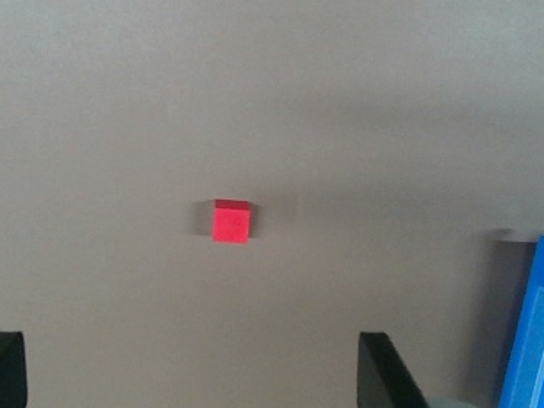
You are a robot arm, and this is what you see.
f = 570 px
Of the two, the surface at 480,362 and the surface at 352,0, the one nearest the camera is the surface at 352,0.
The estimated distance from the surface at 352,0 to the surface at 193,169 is 231 mm.
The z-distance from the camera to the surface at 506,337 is 657 mm.
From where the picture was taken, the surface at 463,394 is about 673 mm away.
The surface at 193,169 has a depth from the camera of 580 mm.
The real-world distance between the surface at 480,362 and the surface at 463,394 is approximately 43 mm.
